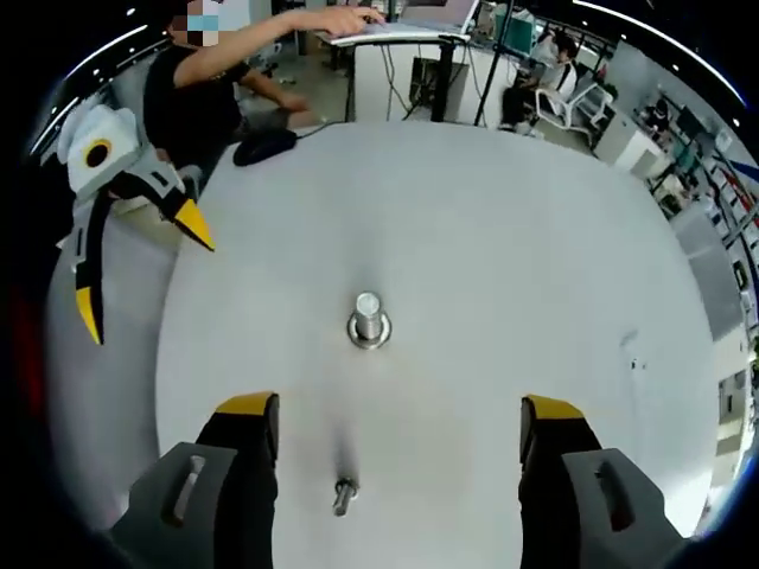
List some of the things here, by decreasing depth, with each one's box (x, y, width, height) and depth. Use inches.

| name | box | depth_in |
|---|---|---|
| black computer mouse | [232, 129, 66, 37] | 12.5 |
| white desk | [157, 122, 560, 447] | 9.5 |
| silver metal bolt | [347, 292, 44, 58] | 7.2 |
| silver metal bolt | [332, 479, 26, 38] | 5.7 |

